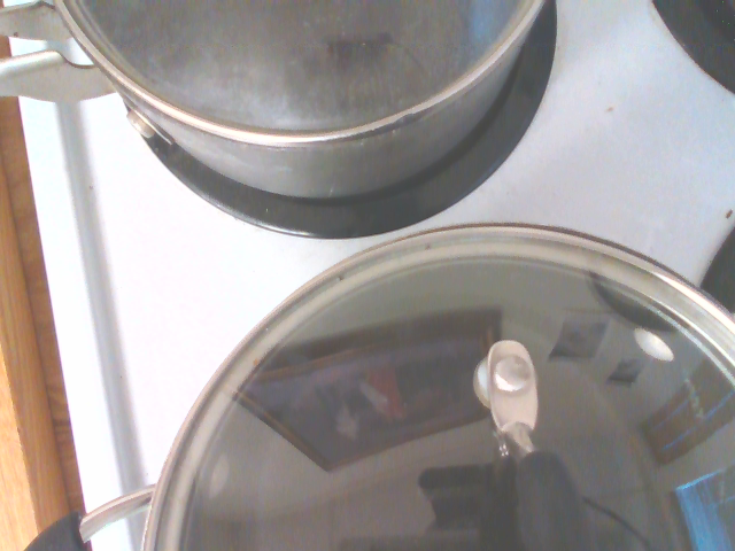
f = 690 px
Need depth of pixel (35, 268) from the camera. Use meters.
Roughly 0.299 m from the viewpoint.
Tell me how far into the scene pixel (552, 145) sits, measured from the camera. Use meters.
0.308 m, roughly.
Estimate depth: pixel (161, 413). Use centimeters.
It's roughly 29.6 cm from the lens.
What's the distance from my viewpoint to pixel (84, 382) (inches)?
It's roughly 11.4 in from the lens.
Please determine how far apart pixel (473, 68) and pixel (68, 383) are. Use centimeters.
I get 20.5 cm.
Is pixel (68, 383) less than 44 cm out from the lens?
Yes.
